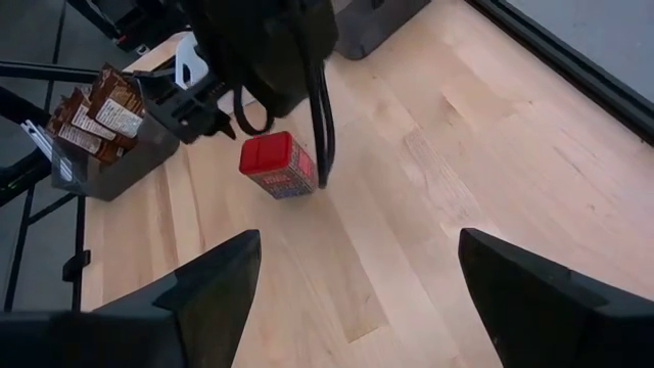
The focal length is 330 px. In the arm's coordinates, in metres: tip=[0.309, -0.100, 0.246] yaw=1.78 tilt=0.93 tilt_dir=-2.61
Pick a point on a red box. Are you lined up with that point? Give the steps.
Red box: pixel (278, 165)
Spot straight below the gripper: (441, 323)
Gap right in the image ≈ -0.140 m
Gap up in the image ≈ 0.162 m
Image right, in the arm's axes = (cos(yaw), sin(yaw)) = (cos(1.78), sin(1.78)) = (-0.208, 0.978)
Image up, in the arm's axes = (-sin(yaw), cos(yaw)) = (-0.978, -0.208)
Move = gap right × image right + gap up × image up = -0.140 × (-0.208, 0.978) + 0.162 × (-0.978, -0.208) = (-0.129, -0.171) m
Target = tip + move = (0.309, -0.100) + (-0.129, -0.171) = (0.180, -0.271) m
Length of the move = √((-0.129)² + (-0.171)²) = 0.214 m
Lined up (within 0.02 m)? 0.214 ≥ 0.02, so no
